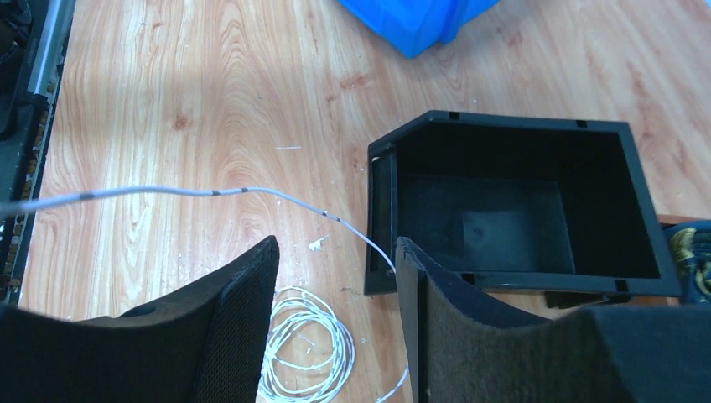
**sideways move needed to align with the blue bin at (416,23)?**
right: 0.06 meters

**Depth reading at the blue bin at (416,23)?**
approx. 0.31 meters

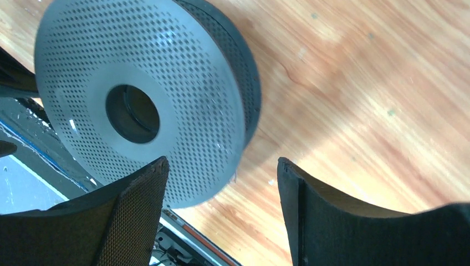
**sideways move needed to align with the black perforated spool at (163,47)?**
left: 0.04 meters

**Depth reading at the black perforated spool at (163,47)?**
approx. 0.17 meters

